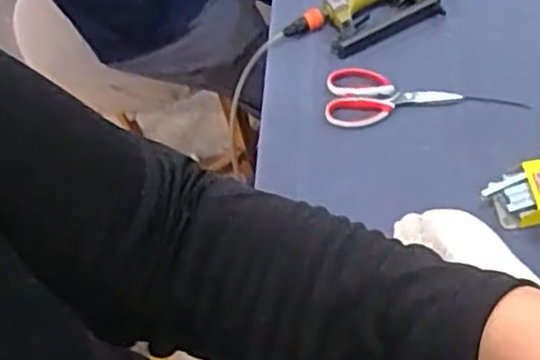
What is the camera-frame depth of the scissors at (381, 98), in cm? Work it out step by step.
Edges: (329, 98), (464, 98)
True size across the view ~ 19.4 cm
Apparent size = 464 - 329 = 135 px
Focal length ~ 720 px
Depth = focal length * true size / apparent size = 720 * 19.4 / 135 = 103.5 cm
